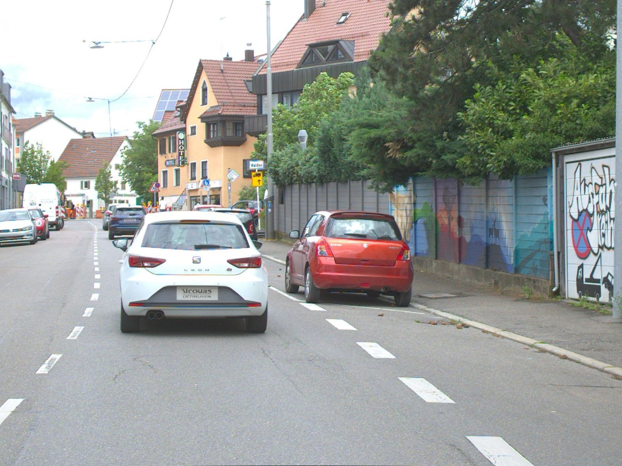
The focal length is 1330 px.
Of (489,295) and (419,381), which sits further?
(489,295)

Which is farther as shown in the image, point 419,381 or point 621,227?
point 621,227

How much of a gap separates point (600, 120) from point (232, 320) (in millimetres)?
8478

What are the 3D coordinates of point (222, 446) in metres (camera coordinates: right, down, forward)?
(-0.57, 1.36, 8.52)

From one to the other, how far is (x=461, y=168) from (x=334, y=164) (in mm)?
14464

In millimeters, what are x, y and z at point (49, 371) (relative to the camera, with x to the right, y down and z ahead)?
(-2399, 1265, 12194)

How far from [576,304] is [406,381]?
896 centimetres

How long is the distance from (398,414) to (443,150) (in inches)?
571

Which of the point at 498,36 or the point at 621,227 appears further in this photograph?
the point at 498,36

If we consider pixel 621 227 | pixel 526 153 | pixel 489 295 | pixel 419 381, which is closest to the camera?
pixel 419 381

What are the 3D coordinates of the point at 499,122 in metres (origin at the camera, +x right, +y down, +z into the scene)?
(3.13, -1.82, 22.20)

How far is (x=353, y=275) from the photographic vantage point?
68.2ft

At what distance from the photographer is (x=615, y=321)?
58.2ft

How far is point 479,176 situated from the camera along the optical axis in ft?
78.7

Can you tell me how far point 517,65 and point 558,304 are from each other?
4.62 meters

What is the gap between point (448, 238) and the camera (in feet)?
92.9

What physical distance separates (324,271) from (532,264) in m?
4.07

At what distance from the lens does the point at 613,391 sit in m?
12.0

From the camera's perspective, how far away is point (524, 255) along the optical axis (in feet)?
76.2

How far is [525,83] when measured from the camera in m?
22.6

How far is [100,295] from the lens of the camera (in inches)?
878

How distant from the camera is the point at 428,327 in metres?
17.6

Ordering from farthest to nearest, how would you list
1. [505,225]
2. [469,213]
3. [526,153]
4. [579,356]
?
[469,213] > [505,225] > [526,153] > [579,356]
